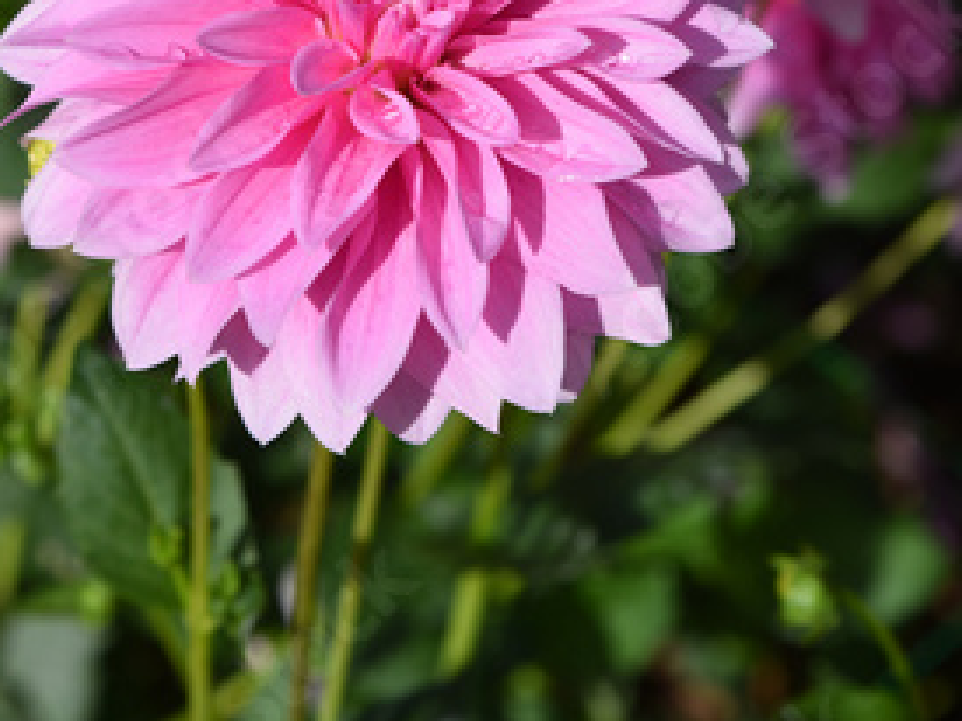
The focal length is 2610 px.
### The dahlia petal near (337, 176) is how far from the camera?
Approx. 0.423 meters.

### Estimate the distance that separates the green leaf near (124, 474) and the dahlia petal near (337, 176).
Approx. 0.094 meters.

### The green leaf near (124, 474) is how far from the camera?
Approx. 0.484 meters.

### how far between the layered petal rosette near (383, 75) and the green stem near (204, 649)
Approx. 0.113 meters.

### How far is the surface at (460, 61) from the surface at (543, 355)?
Approx. 0.056 meters.

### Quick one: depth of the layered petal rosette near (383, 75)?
Approx. 0.440 meters.

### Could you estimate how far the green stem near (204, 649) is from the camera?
Approx. 0.471 meters.

